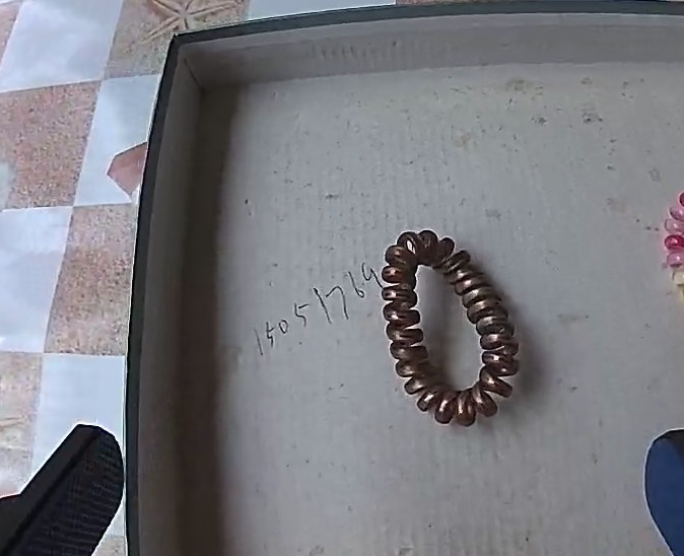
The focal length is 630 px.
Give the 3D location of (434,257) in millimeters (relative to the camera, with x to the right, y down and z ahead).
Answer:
(30, -7, 199)

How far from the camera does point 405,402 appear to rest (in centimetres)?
19.4

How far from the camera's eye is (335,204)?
223 mm

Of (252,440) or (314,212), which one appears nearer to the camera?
(252,440)

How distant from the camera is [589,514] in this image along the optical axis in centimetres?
17.5

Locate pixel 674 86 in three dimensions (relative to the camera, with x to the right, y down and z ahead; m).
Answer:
(0.141, -0.081, 0.230)

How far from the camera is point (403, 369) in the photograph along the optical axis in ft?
0.618

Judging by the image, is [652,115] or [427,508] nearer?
[427,508]

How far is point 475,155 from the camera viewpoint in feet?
0.739

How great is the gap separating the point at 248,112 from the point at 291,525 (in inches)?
6.16

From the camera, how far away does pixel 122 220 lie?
238 millimetres

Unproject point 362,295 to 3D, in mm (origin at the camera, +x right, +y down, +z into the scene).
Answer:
(7, 6, 209)

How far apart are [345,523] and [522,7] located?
0.193 meters

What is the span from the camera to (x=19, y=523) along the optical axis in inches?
3.03

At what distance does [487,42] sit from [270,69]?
87 millimetres

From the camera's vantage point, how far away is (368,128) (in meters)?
0.234

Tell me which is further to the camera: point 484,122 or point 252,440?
point 484,122

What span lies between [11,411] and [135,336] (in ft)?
0.259

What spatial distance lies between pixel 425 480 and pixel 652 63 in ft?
0.642

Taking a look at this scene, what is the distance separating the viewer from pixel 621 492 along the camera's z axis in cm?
17.6

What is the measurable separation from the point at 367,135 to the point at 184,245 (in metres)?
0.080
